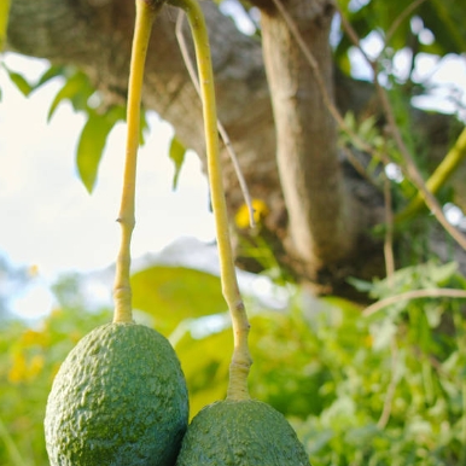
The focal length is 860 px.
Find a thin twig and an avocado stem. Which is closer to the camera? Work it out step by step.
Thin twig: pixel (219, 122), depth ~ 45.8 cm
Avocado stem: pixel (216, 193), depth ~ 40.8 cm
Compare the depths: 40.8 < 45.8
Answer: avocado stem
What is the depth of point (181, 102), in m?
0.798
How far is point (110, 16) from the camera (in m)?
0.797
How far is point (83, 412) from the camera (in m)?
0.398
